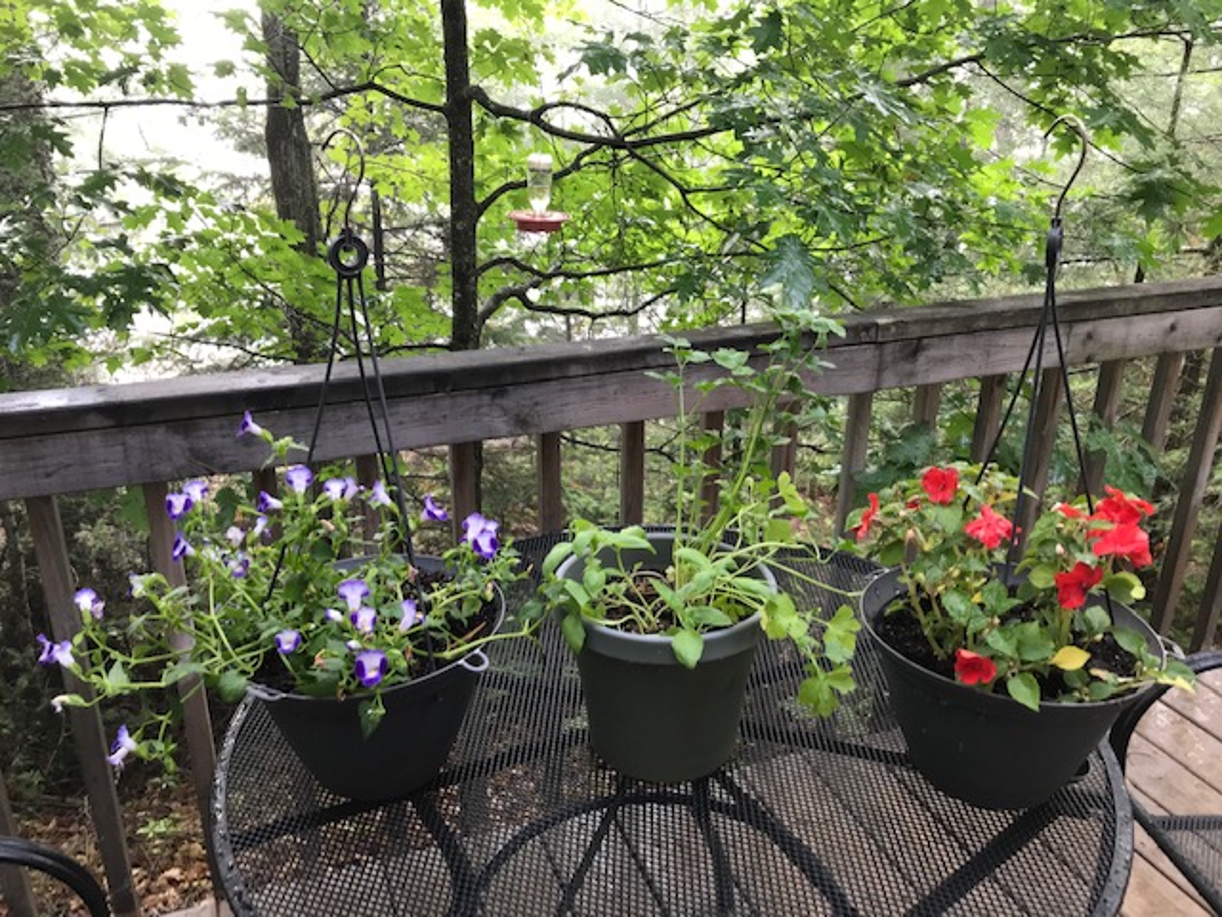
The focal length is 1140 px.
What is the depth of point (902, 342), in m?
1.905
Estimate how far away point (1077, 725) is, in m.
1.177
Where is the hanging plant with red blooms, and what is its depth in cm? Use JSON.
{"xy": [1022, 598], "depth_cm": 127.0}
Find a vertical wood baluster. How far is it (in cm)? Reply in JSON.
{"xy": [184, 646], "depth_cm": 164.5}
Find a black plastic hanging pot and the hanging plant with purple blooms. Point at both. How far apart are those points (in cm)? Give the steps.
Black plastic hanging pot: pixel (991, 723), depth ≈ 119.7 cm
Hanging plant with purple blooms: pixel (291, 600), depth ≈ 120.4 cm
Difference in the image plane ≈ 74.6 cm
Depth difference = 120.4 - 119.7 = 0.7 cm
Distance = √(difference in the image plane² + depth difference²) = √(74.6² + 0.7²) = 74.6 cm
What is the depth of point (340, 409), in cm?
156.0
